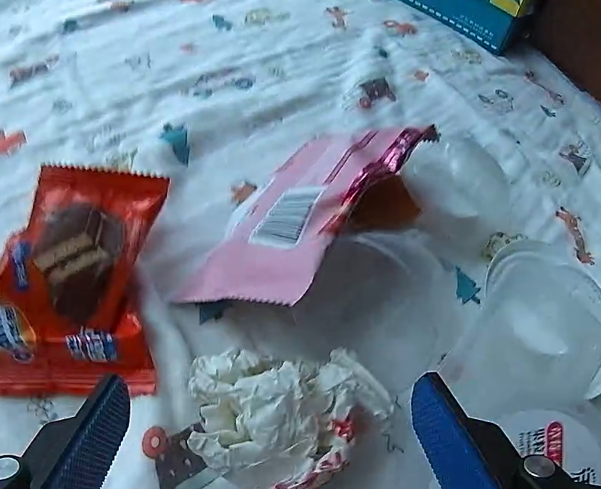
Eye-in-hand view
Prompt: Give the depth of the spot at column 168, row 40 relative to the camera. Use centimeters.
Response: 31.2

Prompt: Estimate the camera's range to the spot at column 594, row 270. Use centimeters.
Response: 25.2

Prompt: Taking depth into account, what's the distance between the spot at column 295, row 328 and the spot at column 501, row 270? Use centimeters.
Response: 12.8

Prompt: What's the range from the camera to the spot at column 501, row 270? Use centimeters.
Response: 23.6

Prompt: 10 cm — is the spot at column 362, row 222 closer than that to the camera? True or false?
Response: False

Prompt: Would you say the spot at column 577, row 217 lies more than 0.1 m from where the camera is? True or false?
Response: True

